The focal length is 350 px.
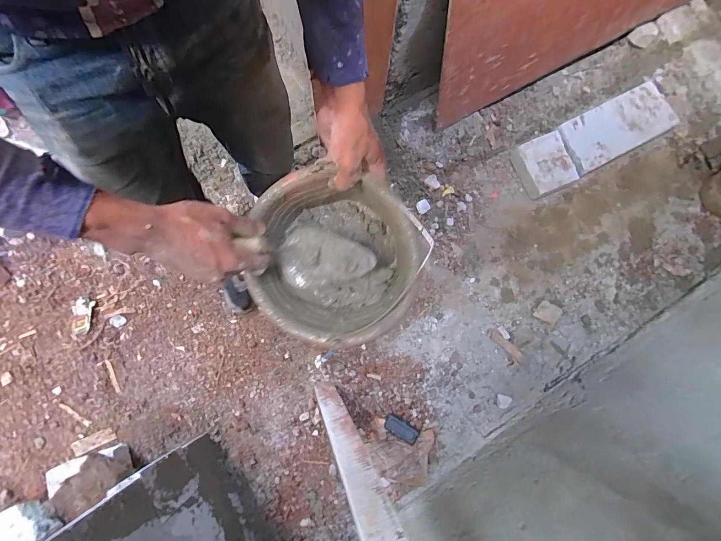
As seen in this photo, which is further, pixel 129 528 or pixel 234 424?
pixel 234 424

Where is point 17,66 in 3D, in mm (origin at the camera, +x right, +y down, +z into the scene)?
(-390, -232, 398)

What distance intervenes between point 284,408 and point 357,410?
21.9 cm

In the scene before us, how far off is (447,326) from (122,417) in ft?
3.400

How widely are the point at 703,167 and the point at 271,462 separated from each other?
169.8 cm

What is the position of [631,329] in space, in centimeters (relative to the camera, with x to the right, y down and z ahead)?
(85.1, 18.5, 110.0)

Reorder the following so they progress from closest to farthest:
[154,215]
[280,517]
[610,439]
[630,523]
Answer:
[154,215], [630,523], [610,439], [280,517]

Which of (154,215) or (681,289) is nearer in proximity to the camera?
(154,215)

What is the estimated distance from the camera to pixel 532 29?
40.71 inches

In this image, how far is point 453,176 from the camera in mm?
1254

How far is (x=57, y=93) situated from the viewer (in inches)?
16.35

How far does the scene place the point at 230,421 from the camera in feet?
3.463

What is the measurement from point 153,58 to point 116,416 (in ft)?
3.425

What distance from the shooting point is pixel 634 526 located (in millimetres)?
554

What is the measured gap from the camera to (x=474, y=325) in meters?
1.152

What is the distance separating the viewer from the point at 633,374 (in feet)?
3.043

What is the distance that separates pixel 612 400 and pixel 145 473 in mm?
1094

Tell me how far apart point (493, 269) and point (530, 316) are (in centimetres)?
19.1

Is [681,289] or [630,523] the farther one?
[681,289]

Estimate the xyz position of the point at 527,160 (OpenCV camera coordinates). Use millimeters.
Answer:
(575, -378, 1204)

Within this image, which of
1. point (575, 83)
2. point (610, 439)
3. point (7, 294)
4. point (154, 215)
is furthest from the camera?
point (575, 83)

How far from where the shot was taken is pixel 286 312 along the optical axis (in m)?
0.520

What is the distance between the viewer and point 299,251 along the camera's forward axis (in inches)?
19.83
